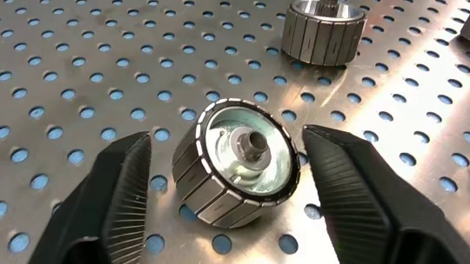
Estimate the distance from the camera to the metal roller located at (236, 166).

The estimated depth of the metal roller located at (236, 166) from the camera is 112 millimeters.

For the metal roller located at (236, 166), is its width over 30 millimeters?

yes

